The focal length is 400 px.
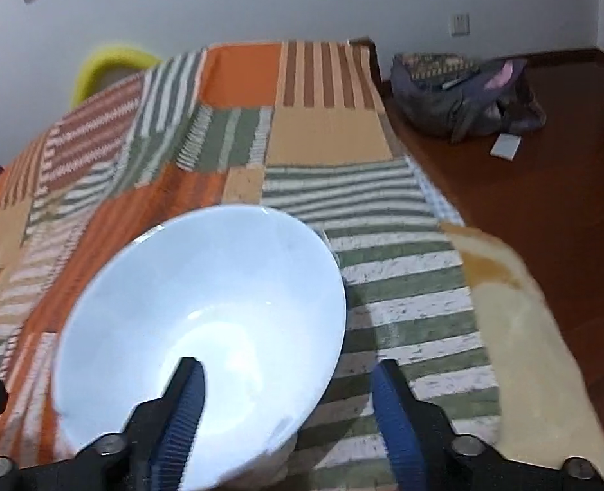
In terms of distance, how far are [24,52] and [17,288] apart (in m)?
1.170

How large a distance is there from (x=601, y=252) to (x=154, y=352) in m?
1.066

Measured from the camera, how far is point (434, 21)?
127.1cm

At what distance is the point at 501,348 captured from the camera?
0.570 feet

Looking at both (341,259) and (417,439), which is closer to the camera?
(417,439)

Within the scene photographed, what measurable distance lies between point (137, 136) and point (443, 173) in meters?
0.907

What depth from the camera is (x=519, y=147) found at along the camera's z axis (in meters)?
1.130

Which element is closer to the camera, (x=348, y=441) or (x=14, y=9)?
(x=348, y=441)

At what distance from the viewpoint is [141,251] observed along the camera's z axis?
0.202 metres

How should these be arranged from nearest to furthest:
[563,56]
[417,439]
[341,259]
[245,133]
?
[417,439] < [341,259] < [245,133] < [563,56]

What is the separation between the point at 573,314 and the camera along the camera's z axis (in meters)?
0.748

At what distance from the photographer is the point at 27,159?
22.91 inches

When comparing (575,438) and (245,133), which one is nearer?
(575,438)

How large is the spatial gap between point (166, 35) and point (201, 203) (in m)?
1.092

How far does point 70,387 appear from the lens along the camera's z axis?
0.157 metres

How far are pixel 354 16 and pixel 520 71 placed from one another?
0.586 meters

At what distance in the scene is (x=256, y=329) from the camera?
187 millimetres

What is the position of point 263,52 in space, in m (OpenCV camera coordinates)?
(-0.054, -0.285, 0.536)

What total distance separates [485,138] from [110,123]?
1.118 m

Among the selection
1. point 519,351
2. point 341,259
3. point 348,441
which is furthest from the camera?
point 341,259

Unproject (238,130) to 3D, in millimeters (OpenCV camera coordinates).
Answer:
(-68, -126, 419)

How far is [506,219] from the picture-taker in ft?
3.163

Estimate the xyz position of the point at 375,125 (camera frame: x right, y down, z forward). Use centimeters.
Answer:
(8.3, -13.5, 42.6)
